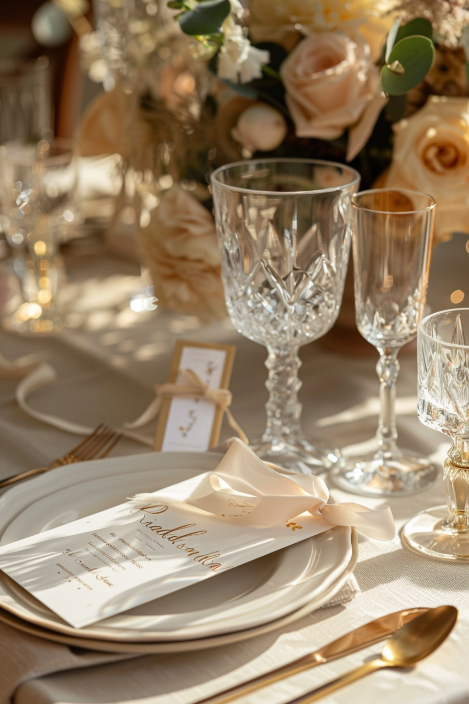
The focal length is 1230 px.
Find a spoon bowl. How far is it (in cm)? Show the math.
Position in the image: (420, 637)
Edge pixels: (385, 662), (457, 609)
Apparent span = √((457 - 385)² + (662 - 609)²) = 89 px
True span ≈ 4.5 cm
Distance = focal length × true span / apparent span = 1230 × 4.5 / 89 = 62.2 cm
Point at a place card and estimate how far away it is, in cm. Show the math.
Position in the image: (194, 411)
Edge pixels: (180, 451), (209, 344)
Apparent span = √((209 - 180)² + (451 - 344)²) = 111 px
True span ≈ 7.6 cm
Distance = focal length × true span / apparent span = 1230 × 7.6 / 111 = 84.2 cm
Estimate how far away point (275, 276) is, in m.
0.789
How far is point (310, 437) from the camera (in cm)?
85.3
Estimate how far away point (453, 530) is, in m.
0.714
